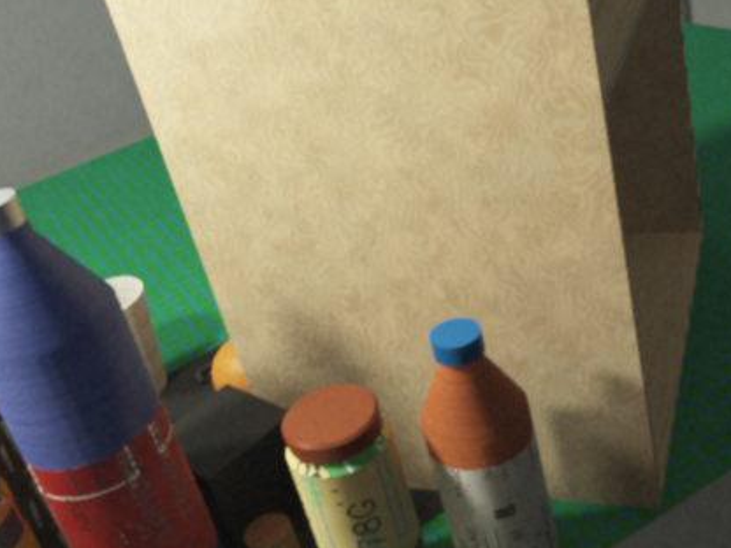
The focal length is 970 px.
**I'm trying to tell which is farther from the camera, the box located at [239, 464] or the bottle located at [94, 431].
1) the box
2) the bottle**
1

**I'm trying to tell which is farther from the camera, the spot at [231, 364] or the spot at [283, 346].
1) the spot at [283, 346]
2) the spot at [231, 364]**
2

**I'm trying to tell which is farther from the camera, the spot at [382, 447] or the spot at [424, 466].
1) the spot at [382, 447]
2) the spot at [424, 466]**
2

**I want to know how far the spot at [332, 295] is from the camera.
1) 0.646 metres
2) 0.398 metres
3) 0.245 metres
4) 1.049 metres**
1

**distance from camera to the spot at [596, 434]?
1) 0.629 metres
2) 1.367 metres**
1

